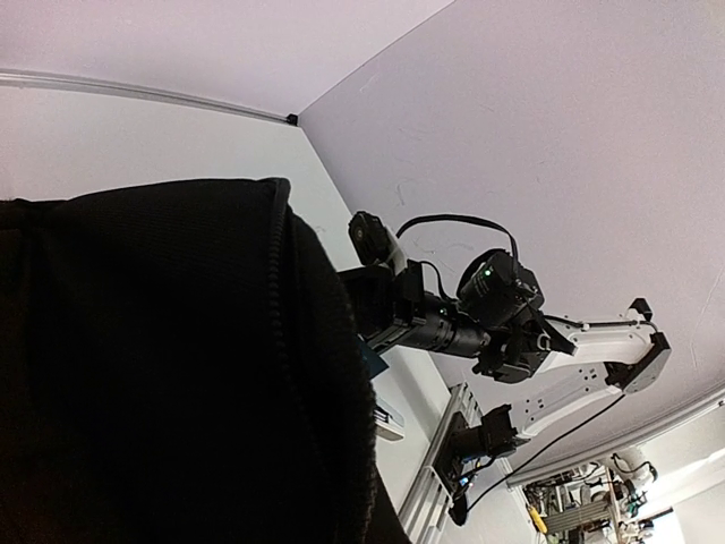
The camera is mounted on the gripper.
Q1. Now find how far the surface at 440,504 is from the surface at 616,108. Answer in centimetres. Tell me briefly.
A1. Measured point to point, the surface at 616,108 and the surface at 440,504 are 81 centimetres apart.

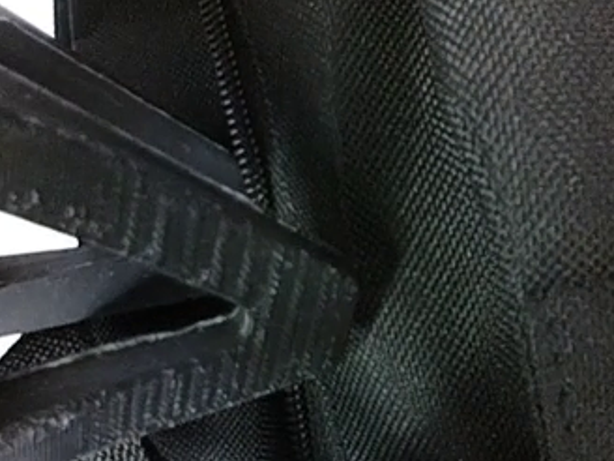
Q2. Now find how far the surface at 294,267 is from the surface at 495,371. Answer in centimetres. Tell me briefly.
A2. Measured point to point, the surface at 495,371 and the surface at 294,267 are 3 centimetres apart.

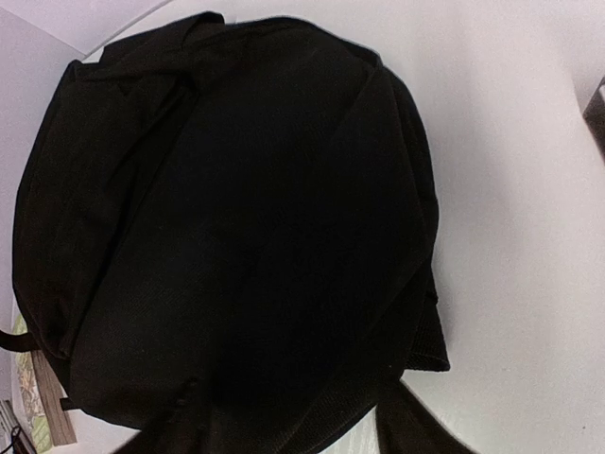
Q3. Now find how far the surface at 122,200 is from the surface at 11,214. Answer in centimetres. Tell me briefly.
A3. Measured point to point, the surface at 11,214 and the surface at 122,200 are 49 centimetres apart.

